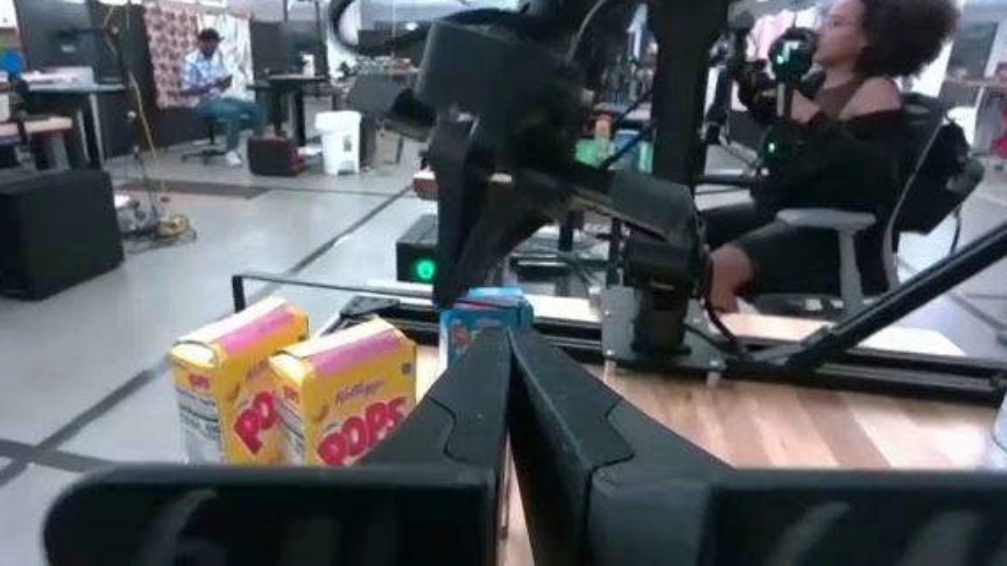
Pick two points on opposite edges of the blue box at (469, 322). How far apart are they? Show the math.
True size ≈ 8.5 cm
Opposite edges: (439, 338), (524, 296)
Size in pixels = sqrt((524 - 439)^2 + (338 - 296)^2) = 95 px
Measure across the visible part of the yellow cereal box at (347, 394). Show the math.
True size ≈ 8.4 cm
Opposite edges: (279, 406), (415, 383)
Size in pixels = sqrt((415 - 279)^2 + (406 - 383)^2) = 138 px
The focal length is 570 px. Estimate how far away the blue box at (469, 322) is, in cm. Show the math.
Distance = focal length * true size / size in pixels = 570 * 8.5 / 95 = 51.0 cm
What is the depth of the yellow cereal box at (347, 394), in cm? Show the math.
Distance = focal length * true size / size in pixels = 570 * 8.4 / 138 = 34.7 cm
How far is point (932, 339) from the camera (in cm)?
67.7
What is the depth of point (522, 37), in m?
0.266
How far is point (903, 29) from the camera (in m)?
1.410
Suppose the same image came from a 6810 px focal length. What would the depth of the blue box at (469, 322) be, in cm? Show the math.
Distance = focal length * true size / size in pixels = 6810 * 8.5 / 95 = 609.3 cm
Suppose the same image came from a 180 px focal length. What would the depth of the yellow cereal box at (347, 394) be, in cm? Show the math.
Distance = focal length * true size / size in pixels = 180 * 8.4 / 138 = 11.0 cm
